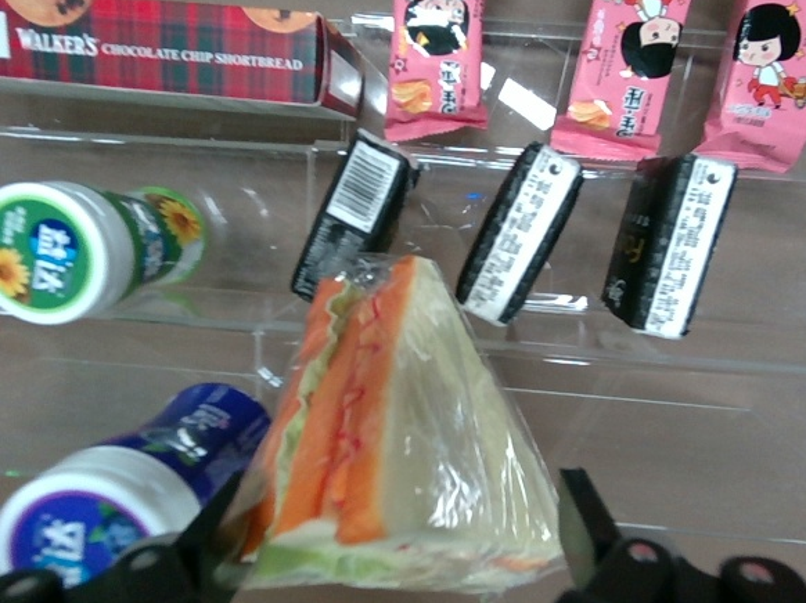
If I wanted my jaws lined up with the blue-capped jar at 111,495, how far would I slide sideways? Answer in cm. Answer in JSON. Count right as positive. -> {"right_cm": -8.4}
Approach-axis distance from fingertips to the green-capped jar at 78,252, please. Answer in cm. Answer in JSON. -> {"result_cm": 5.2}
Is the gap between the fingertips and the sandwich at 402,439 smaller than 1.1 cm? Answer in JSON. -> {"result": false}
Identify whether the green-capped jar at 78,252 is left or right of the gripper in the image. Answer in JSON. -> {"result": "left"}
